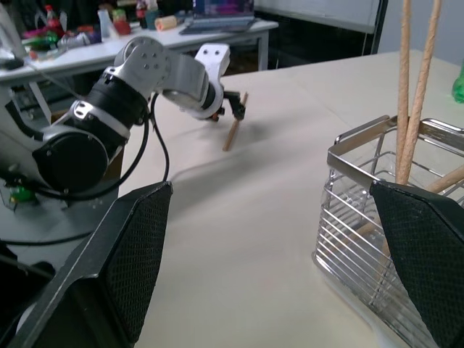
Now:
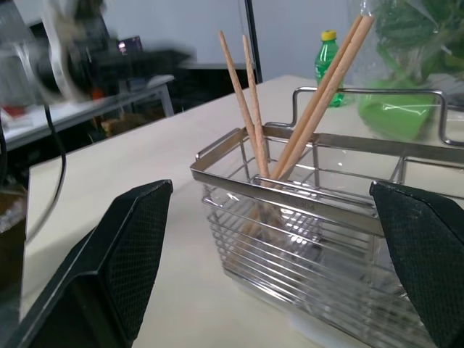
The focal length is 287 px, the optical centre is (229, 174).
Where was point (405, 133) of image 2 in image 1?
out of view
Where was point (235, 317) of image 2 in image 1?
[310, 303]
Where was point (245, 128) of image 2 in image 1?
[395, 118]
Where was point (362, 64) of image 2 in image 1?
out of view
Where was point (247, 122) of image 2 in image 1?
[400, 111]
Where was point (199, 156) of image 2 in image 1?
[339, 139]
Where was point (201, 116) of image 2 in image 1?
[304, 77]
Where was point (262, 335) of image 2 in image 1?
[336, 333]
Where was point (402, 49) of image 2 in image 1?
out of view
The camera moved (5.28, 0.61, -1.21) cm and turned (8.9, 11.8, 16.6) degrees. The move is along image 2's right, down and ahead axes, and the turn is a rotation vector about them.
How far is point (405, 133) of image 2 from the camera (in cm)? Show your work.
Match in image 1: out of view, so can't triangulate
Depth ≈ 40.9 cm
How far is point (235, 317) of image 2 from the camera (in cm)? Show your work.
Match in image 1: (310, 303)
Lens distortion: small
Without the rotation = (310, 303) rotated by (-8.9, -11.8, -16.6) degrees = (294, 330)
Shift in x = 294 − 235 = 59 px
Pixels from centre = 294 − 229 = 65 px
Depth = (focal length × move right − pixels from centre × move ahead) / shift = (287 × 5.28 − 65 × (-1.21)) / 59 = (1515.36 − (-78.65)) / 59 = 1594.01 / 59 = 27.0 cm
